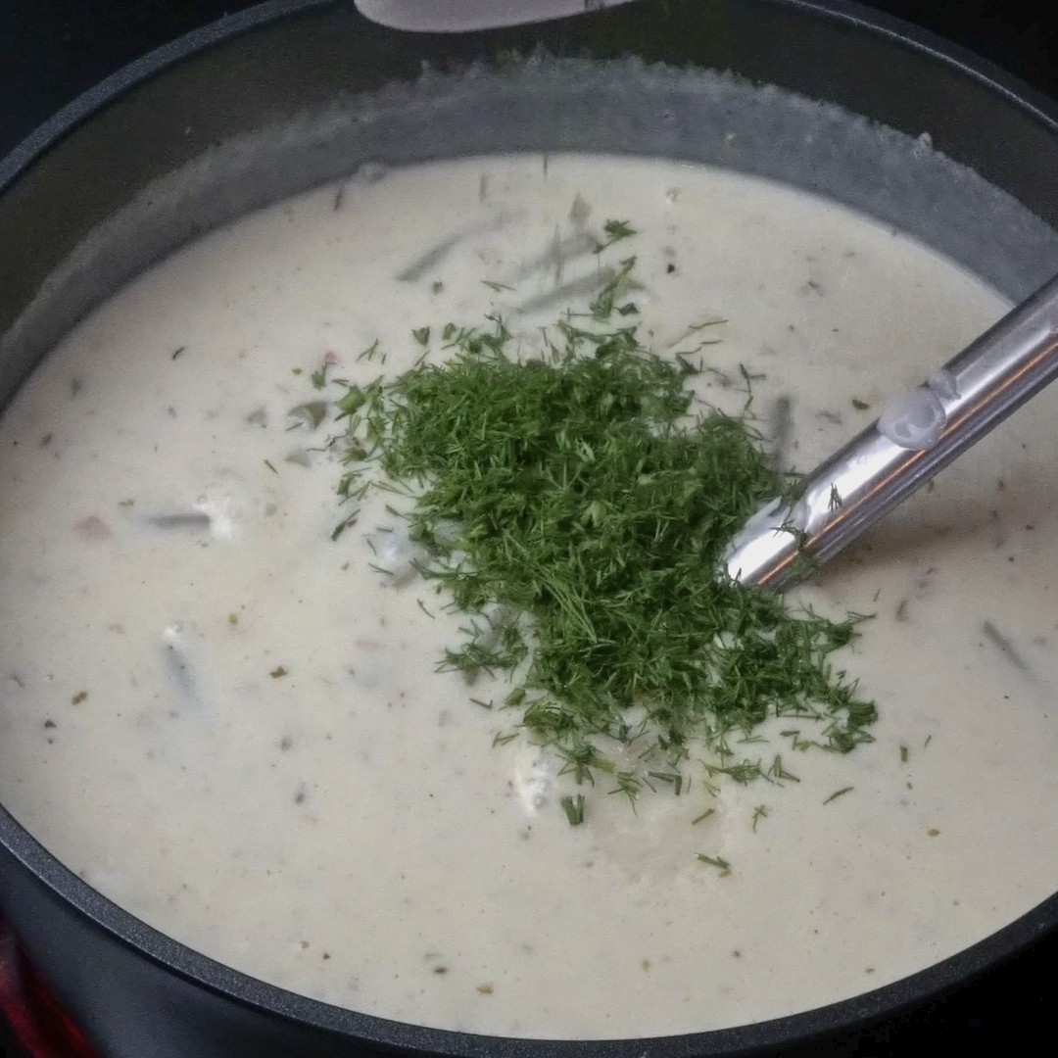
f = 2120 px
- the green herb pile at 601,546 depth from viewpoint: 16.3 inches
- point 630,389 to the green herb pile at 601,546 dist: 2.0 inches
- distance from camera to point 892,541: 17.7 inches
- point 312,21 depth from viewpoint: 18.2 inches
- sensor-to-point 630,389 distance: 17.8 inches
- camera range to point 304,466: 17.8 inches
